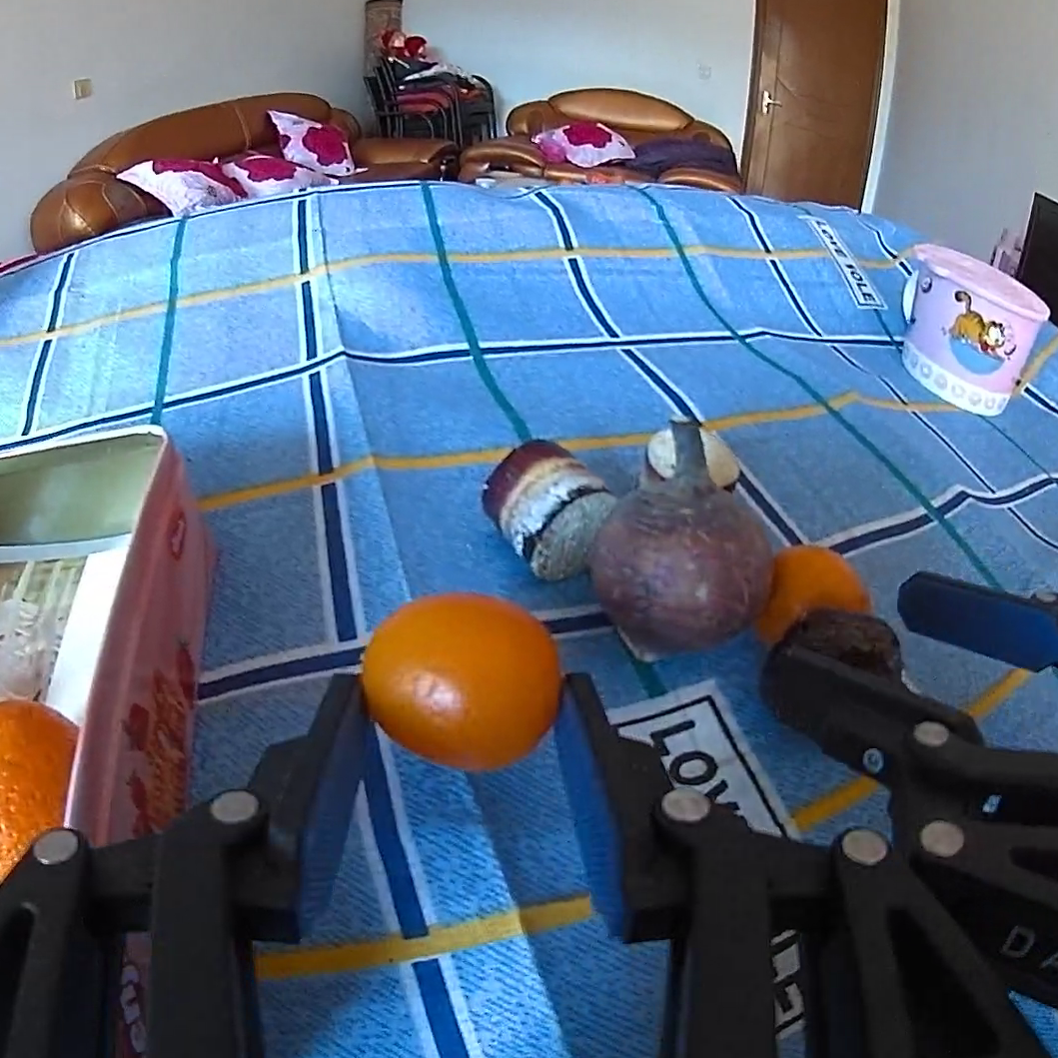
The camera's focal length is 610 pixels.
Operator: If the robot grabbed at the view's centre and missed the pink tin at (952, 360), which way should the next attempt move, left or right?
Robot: right
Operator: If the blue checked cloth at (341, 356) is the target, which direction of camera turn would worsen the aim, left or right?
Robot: right
